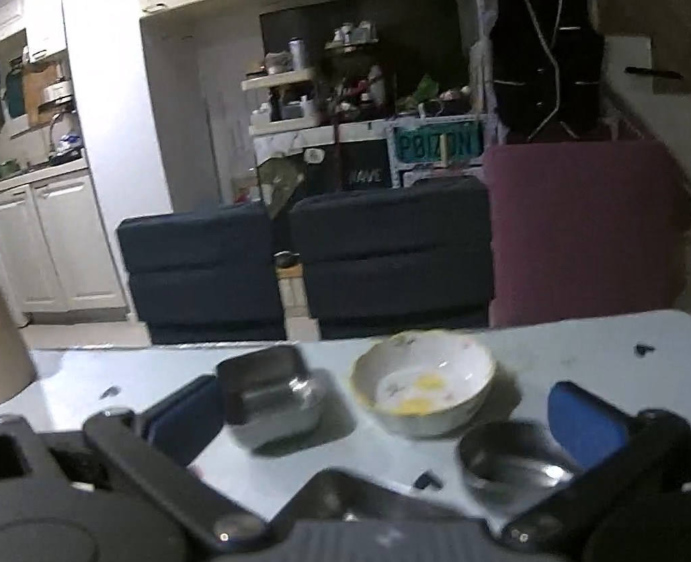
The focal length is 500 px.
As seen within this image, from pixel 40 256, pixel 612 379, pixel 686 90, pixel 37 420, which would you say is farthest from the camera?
pixel 40 256

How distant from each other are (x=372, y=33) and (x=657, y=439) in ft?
7.051

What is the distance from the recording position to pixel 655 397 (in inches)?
17.26

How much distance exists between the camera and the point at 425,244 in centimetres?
96.0

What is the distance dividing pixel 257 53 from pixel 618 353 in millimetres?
2345

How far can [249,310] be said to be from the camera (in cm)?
107.7

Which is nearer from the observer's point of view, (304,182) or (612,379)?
(612,379)

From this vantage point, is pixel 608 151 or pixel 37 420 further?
pixel 608 151

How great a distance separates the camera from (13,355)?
636 mm

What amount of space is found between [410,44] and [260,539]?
7.878ft

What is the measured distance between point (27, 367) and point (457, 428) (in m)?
0.638

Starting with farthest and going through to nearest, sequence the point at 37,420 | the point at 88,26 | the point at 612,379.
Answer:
the point at 88,26, the point at 37,420, the point at 612,379

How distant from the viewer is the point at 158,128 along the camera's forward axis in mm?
2128

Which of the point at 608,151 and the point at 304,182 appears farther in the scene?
the point at 304,182

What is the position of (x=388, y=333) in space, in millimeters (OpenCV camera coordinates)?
(88, 109, 1043)

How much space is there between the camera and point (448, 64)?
216.3cm

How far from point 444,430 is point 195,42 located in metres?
2.529

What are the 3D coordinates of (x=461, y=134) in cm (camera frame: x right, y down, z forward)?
(46.4, -59.4, 193.7)

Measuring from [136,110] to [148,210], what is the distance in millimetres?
483

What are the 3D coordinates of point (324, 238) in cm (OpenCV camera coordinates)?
(-4.2, -8.2, 97.6)

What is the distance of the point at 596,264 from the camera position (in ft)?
5.883

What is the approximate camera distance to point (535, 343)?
1.890 ft

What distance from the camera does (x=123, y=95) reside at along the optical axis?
81.13 inches
